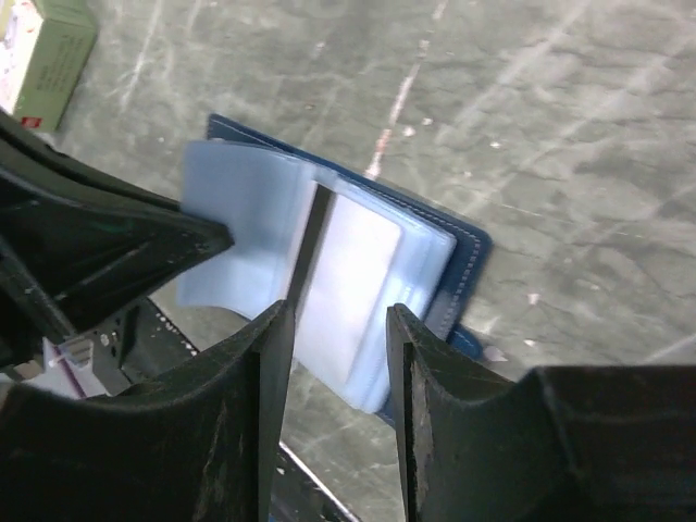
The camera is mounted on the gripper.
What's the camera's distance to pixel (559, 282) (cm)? 15.2 cm
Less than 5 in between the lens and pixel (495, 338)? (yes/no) no
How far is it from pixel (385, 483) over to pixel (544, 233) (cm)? 15.1 cm
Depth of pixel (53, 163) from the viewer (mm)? 167 mm
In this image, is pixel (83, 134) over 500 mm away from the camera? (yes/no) no
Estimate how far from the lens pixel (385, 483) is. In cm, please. 21.9 cm
